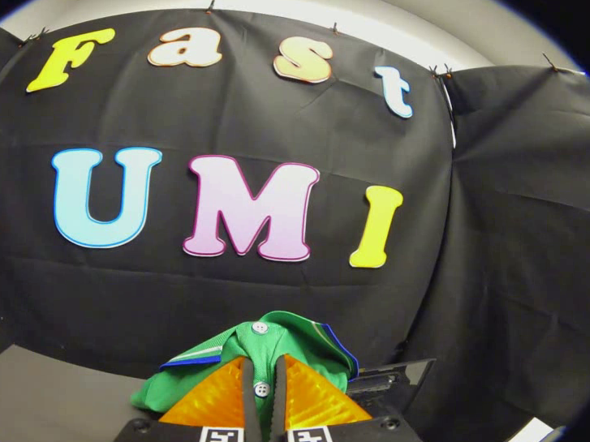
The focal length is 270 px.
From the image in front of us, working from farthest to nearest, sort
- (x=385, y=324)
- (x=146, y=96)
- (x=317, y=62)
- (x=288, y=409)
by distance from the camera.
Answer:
(x=385, y=324)
(x=317, y=62)
(x=146, y=96)
(x=288, y=409)

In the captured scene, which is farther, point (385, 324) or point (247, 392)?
point (385, 324)

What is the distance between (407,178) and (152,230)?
0.879 meters

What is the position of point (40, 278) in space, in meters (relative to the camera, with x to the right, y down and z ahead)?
(-0.762, 0.170, 0.502)

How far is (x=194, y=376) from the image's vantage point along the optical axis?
0.119 meters

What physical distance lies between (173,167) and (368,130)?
644mm

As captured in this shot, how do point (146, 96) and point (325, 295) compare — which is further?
point (325, 295)

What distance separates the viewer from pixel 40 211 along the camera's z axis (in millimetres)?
492

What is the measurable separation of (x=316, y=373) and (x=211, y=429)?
0.066m

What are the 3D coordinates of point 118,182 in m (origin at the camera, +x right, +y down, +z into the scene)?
(-0.466, -0.136, 0.594)

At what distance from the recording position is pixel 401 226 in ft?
3.014

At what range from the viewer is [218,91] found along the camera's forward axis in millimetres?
678

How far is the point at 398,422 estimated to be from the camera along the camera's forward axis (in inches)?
2.19

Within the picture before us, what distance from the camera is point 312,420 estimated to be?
0.217 feet

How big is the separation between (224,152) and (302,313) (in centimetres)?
61.8

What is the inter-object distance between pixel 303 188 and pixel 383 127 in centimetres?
42.4

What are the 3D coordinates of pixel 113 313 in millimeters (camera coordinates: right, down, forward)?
(-536, 302, 606)

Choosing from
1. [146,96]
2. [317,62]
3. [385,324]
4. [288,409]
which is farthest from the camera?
[385,324]

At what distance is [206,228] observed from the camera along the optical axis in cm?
71.1

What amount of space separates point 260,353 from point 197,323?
0.698m

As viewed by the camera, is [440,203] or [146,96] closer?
[146,96]

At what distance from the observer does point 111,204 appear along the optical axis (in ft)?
1.942

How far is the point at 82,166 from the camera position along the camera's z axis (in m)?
0.539
